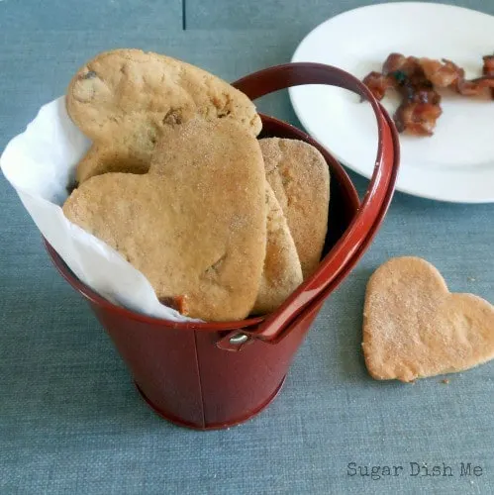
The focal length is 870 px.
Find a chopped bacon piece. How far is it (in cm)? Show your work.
Pixel: (378, 84)
Endpoints: (364, 78), (391, 87)
Apparent size = sqrt((391 - 364)**2 + (87 - 78)**2) = 28 px
True size ~ 1.8 cm
Depth = focal length * true size / apparent size = 870 * 1.8 / 28 = 55.9 cm
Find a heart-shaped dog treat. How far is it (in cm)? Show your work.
Pixel: (188, 218)
Endpoints: (150, 166), (253, 303)
Apparent size = sqrt((253 - 150)**2 + (303 - 166)**2) = 171 px
True size ~ 6.6 cm
Depth = focal length * true size / apparent size = 870 * 6.6 / 171 = 33.6 cm
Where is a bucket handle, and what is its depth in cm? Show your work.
Pixel: (363, 213)
Endpoints: (278, 340), (342, 70)
Apparent size = sqrt((342 - 278)**2 + (340 - 70)**2) = 277 px
True size ~ 10.5 cm
Depth = focal length * true size / apparent size = 870 * 10.5 / 277 = 33.0 cm
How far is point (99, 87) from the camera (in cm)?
36.0
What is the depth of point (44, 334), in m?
0.438
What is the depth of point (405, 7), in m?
0.624
